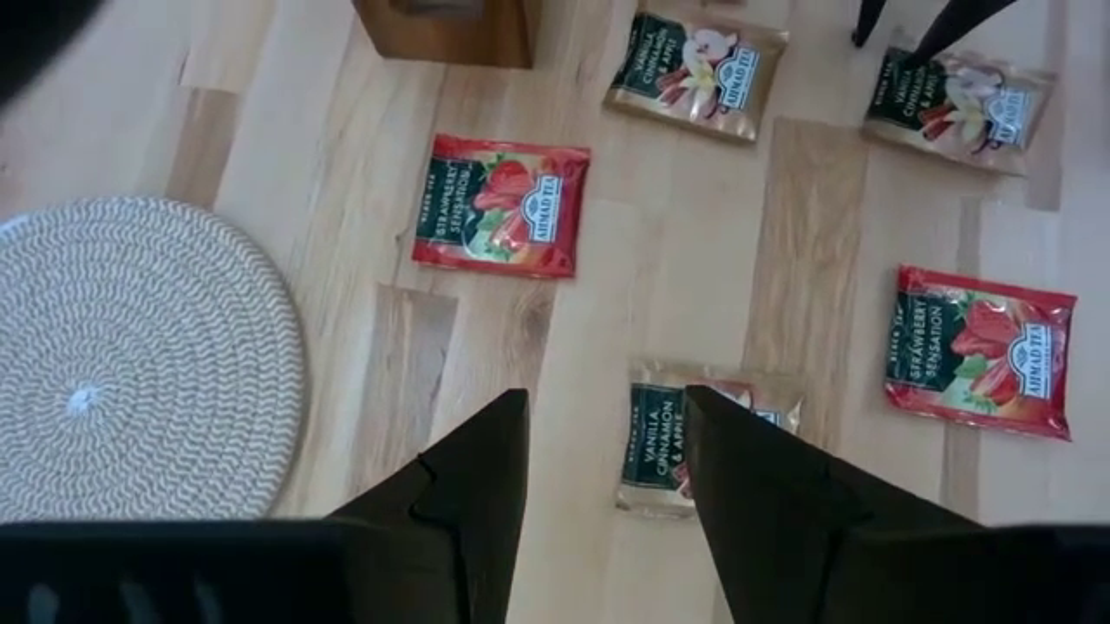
If this photo were turned upside down, which would then appear higher in it: the round woven disc or the red sachet located at (503, 188)? Return JSON.
Answer:
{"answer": "the round woven disc"}
Which direction, left or right as seen in the image, should the red sachet located at (503, 188) be nudged to get it farther from the round woven disc? Return JSON.
Answer:
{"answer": "right"}
Wiping the photo from its right edge toward its left edge, which gets reached sooner, the red sachet located at (503, 188) or the round woven disc? Return JSON.
Answer:
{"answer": "the red sachet"}
When a scanner sweeps this picture from top to bottom, does it reach the red sachet located at (503, 188) later than the round woven disc? Return JSON.
Answer:
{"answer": "no"}
